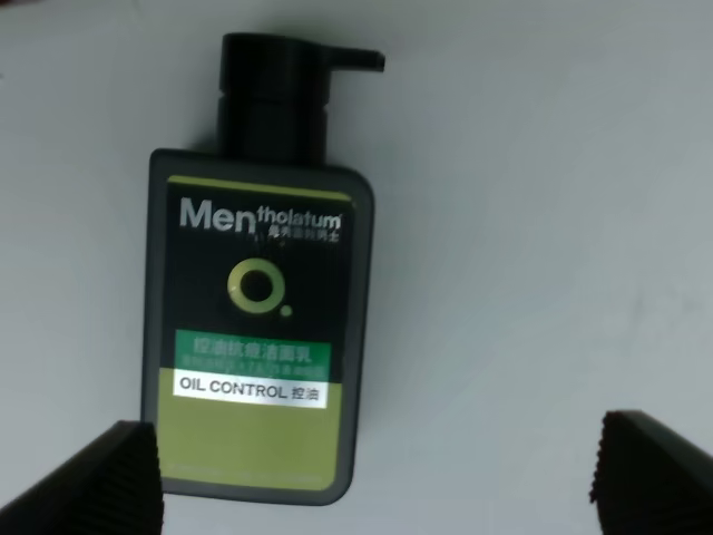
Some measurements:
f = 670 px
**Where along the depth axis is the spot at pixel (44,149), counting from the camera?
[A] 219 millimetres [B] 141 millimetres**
[A] 219 millimetres

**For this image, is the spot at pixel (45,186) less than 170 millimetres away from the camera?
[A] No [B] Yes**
[A] No

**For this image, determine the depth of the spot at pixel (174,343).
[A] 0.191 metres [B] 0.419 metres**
[A] 0.191 metres

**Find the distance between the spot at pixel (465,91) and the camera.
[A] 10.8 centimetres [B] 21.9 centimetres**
[B] 21.9 centimetres

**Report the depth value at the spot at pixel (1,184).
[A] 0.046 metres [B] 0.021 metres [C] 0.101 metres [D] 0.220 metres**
[D] 0.220 metres

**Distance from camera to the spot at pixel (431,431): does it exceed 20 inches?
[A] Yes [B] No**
[B] No

